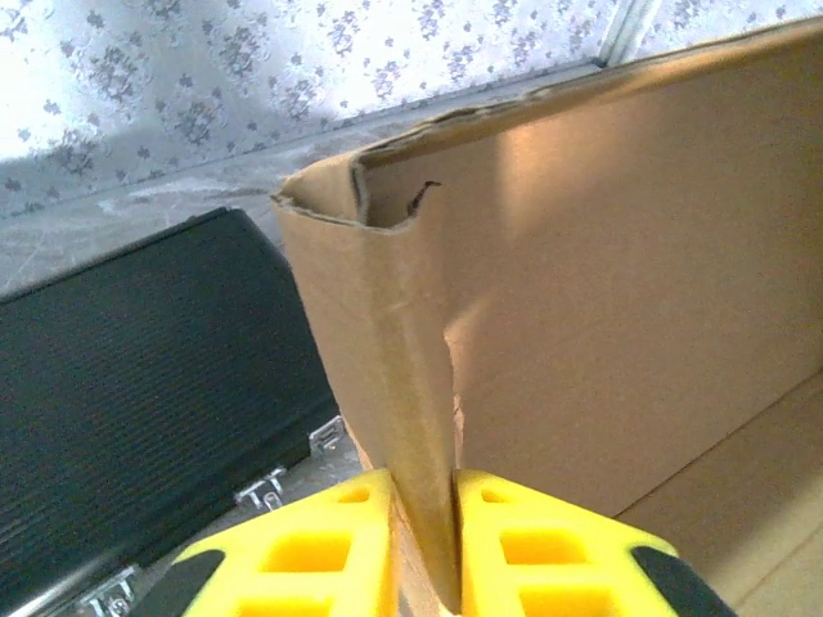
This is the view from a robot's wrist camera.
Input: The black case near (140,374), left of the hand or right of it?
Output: Left, as far as I can tell.
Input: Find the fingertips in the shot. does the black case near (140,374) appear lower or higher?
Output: The black case near (140,374) is higher in the shot.
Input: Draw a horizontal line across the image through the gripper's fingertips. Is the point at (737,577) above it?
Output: No.
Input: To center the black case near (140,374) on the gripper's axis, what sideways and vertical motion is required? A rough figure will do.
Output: Move 7 in to the left and 4 in down.
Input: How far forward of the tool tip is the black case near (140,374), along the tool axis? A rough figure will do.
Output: Still 8 in.
